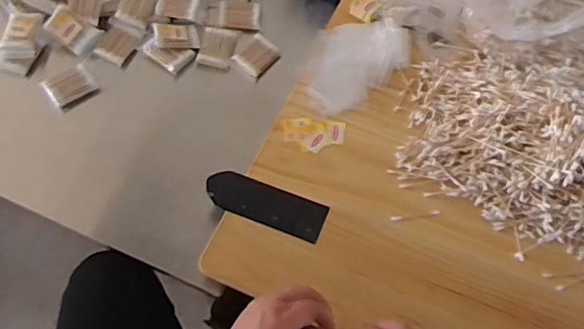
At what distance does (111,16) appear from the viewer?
2.911 feet

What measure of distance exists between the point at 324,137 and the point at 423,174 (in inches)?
6.19

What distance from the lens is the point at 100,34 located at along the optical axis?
86.2 centimetres

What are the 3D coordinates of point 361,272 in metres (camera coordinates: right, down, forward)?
(0.094, 0.147, 0.694)

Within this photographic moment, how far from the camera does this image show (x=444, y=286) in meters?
0.689

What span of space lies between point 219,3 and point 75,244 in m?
0.629

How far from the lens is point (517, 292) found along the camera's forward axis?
69.1cm

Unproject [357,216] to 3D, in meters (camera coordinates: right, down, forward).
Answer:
(0.093, 0.074, 0.726)

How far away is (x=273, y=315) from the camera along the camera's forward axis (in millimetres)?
464

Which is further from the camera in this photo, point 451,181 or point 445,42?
point 445,42

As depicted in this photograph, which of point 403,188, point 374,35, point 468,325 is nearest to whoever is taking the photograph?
point 468,325

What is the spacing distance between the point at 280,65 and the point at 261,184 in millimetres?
450

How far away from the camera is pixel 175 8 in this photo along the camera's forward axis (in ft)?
2.994

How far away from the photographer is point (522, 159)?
710mm

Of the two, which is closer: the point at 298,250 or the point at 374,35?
the point at 298,250

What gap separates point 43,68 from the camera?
88.2cm

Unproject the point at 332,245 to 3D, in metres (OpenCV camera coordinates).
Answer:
(0.057, 0.113, 0.709)

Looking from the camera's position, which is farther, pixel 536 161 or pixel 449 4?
pixel 449 4

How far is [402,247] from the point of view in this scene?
27.98 inches

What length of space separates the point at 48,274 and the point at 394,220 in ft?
2.618

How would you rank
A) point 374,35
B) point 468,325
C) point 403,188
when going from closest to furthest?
1. point 468,325
2. point 403,188
3. point 374,35

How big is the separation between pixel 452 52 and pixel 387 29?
0.118 m

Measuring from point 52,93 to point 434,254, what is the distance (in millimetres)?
636
